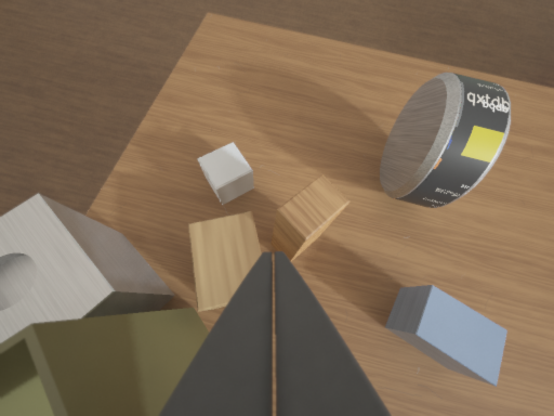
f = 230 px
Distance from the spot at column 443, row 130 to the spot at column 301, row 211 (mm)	92 millimeters
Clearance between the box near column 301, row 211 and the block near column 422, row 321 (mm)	68 millimeters
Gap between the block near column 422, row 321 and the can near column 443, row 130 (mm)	52 millimeters
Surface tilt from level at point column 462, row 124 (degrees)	26°
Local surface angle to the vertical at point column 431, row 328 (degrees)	90°
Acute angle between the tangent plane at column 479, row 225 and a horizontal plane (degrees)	0°
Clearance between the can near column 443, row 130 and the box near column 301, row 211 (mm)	55 millimeters
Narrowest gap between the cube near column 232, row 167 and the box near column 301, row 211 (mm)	44 millimeters
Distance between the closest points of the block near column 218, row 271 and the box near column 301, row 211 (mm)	10 millimeters
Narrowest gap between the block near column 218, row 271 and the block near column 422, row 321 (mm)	82 millimeters
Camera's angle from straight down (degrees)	22°
